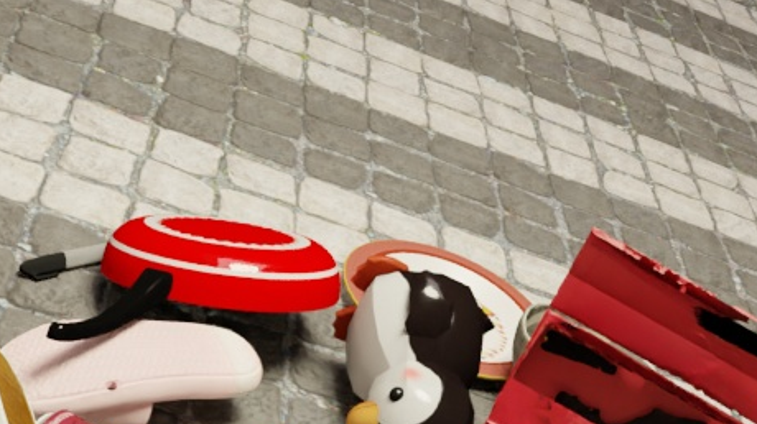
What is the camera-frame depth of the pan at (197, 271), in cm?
126.2
